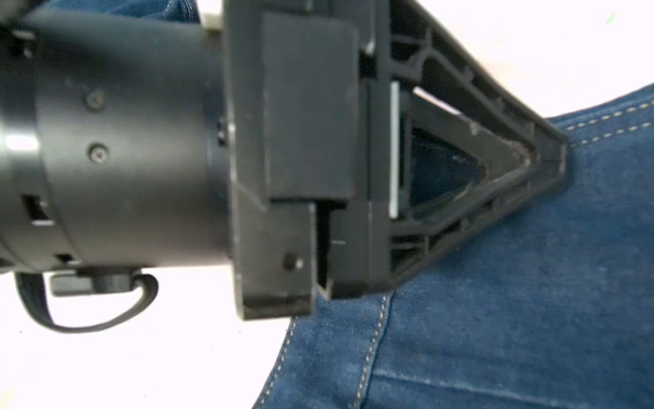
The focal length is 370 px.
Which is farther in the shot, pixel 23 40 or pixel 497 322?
pixel 497 322

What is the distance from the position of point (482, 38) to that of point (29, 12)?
25.7cm

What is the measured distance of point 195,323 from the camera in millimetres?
209

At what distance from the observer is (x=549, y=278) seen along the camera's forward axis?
11.5cm

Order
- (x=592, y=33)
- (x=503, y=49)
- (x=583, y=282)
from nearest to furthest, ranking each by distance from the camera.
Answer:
(x=583, y=282) < (x=592, y=33) < (x=503, y=49)

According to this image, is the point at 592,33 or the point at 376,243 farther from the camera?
the point at 592,33

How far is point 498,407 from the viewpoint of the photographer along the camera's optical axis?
0.103 metres

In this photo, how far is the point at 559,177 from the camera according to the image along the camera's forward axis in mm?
116

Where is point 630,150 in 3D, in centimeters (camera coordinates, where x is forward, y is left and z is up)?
(12.1, -10.5, 1.7)

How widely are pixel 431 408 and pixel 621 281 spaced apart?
7.1 centimetres

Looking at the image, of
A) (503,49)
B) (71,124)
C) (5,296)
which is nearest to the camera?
(71,124)

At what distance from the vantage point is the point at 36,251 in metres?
0.080

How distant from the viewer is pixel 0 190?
0.073 m

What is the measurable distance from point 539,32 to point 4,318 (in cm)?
43.9

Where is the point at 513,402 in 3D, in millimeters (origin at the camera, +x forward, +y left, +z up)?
(102, -58, -58)

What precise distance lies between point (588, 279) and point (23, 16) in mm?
151

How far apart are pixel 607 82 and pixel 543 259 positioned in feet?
0.423

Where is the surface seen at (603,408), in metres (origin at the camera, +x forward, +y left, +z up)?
(0.091, -0.079, -0.054)

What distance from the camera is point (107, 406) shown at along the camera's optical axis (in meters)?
0.200

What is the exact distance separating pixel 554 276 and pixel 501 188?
1.38 inches

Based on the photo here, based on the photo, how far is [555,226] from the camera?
122 mm

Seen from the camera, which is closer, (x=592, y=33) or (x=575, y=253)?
(x=575, y=253)

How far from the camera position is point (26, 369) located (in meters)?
0.252
